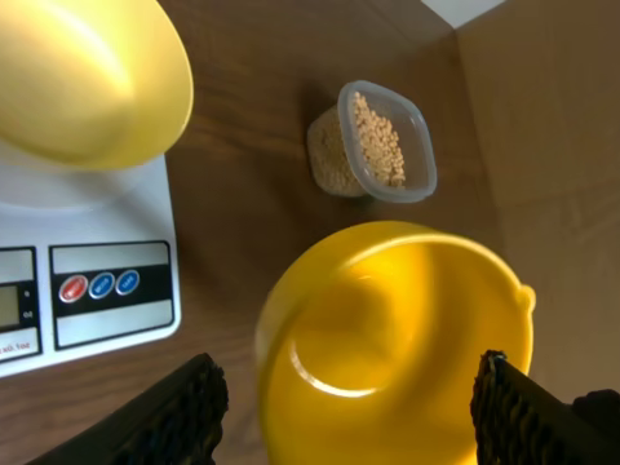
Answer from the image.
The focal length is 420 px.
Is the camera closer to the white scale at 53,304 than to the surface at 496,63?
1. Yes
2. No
1
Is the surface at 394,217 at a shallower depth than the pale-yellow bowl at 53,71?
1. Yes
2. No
2
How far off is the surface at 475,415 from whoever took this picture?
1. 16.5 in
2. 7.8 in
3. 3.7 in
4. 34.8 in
3
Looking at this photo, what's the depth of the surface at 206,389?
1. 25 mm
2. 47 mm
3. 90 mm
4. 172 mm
3
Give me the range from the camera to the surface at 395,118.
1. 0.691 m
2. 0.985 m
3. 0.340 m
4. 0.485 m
4
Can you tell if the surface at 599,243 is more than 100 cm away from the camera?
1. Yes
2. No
2
